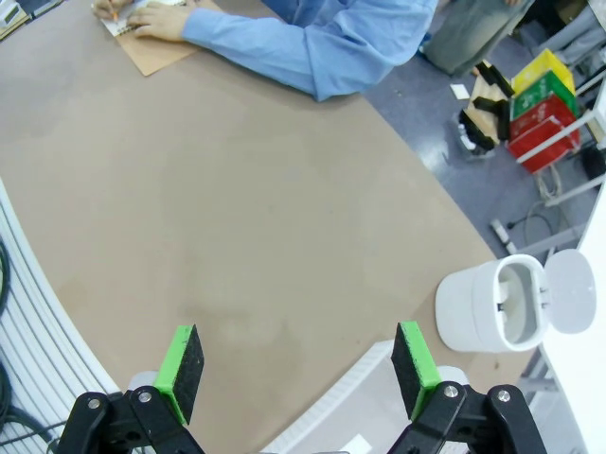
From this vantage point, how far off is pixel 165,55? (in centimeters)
51.4

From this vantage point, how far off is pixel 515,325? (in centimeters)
46.1

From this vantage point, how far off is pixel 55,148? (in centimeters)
43.0

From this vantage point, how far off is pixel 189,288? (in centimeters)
43.3

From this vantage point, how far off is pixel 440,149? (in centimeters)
175.2

